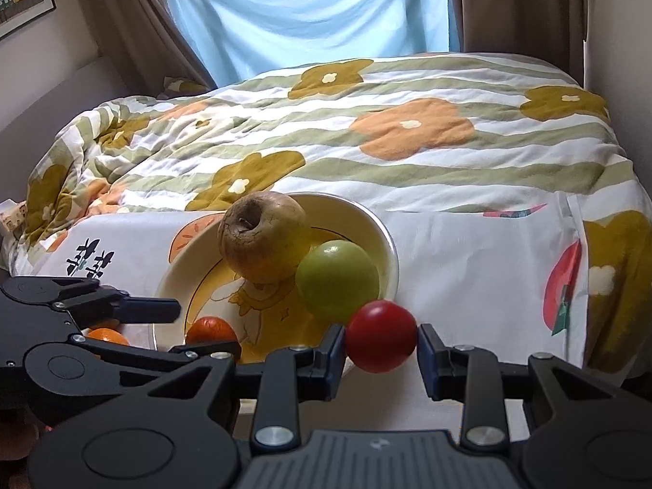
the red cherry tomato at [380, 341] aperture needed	3 centimeters
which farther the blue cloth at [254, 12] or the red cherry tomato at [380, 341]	The blue cloth
